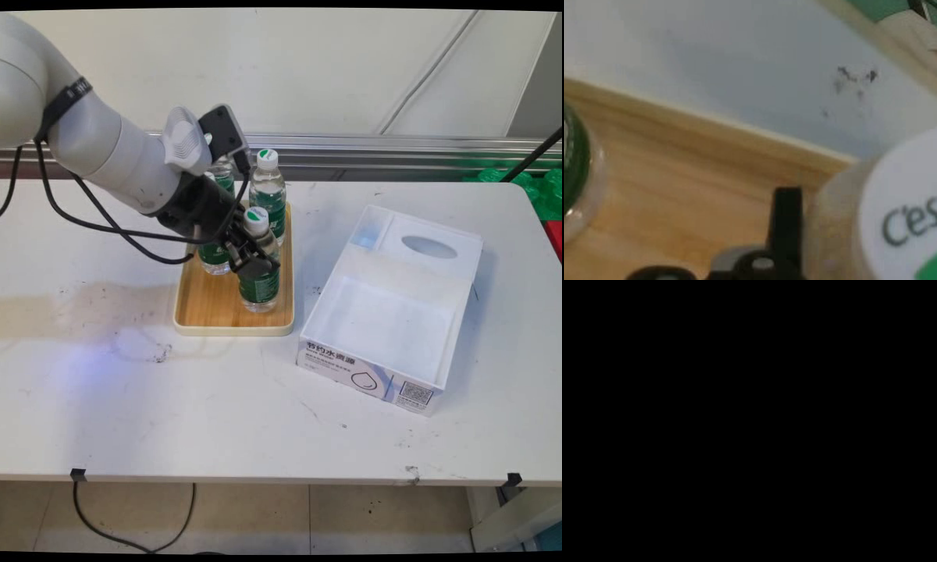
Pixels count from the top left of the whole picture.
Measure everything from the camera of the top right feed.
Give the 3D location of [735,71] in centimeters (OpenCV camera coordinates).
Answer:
(-0.7, -3.0, 36.1)

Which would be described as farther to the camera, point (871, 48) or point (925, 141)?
point (871, 48)

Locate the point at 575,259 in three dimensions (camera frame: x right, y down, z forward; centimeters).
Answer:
(-7.0, 4.8, 33.6)

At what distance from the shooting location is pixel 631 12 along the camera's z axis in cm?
37.7

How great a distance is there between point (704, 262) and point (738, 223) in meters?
0.020

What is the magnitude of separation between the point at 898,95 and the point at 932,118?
1.7cm

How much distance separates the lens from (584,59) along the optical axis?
0.372 m

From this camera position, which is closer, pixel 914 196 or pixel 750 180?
pixel 914 196

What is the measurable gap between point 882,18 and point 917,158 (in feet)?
0.695

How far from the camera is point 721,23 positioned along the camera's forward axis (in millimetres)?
369

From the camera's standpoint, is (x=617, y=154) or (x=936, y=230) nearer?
(x=936, y=230)

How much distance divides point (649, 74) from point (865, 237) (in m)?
0.244

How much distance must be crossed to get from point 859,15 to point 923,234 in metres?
0.237

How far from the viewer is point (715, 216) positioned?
33.3 centimetres

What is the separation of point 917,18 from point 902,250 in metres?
0.200

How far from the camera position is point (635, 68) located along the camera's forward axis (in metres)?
0.368

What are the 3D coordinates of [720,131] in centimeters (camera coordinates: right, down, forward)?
(-1.2, -0.4, 33.9)

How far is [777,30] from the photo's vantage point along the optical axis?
365mm

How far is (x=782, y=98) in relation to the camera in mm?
354

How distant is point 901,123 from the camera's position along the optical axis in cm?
34.4

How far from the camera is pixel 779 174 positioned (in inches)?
13.14
